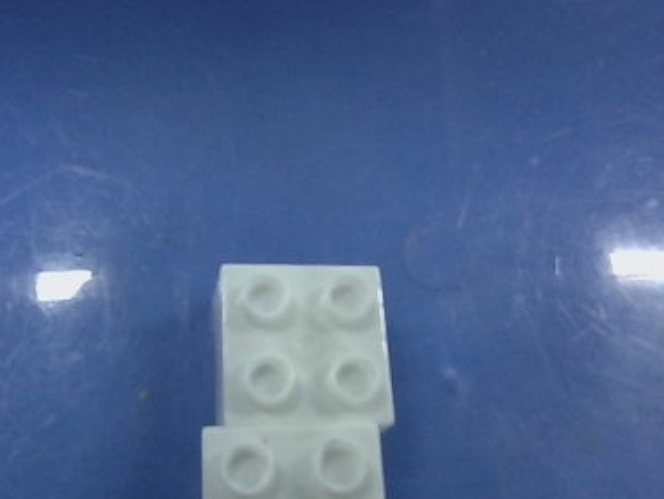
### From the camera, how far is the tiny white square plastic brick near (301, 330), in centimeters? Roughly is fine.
Looking through the camera, the tiny white square plastic brick near (301, 330) is about 16 centimeters away.

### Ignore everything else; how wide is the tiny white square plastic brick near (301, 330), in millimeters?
The real-world width of the tiny white square plastic brick near (301, 330) is close to 32 millimeters.

